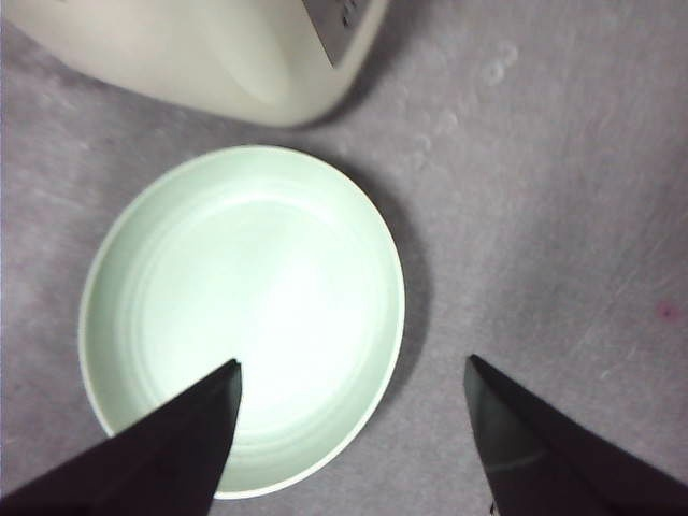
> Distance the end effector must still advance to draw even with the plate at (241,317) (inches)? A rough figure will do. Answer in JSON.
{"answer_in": 6}
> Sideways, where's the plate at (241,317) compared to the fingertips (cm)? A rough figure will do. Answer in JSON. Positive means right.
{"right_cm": -7}
